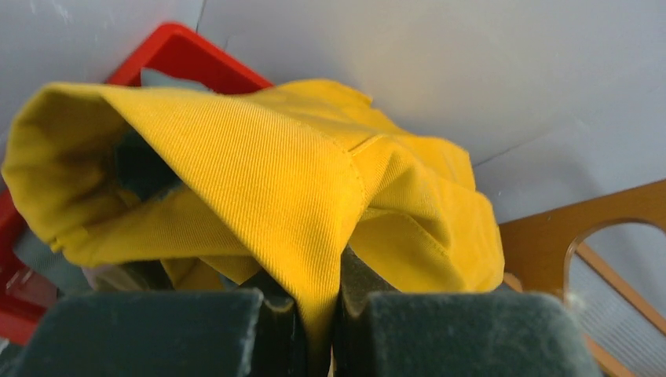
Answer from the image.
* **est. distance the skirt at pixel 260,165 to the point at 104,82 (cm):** 26.9
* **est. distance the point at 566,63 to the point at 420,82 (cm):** 14.3
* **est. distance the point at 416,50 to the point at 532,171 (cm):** 23.7
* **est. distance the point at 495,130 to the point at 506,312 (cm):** 44.2
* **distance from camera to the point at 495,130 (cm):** 42.0
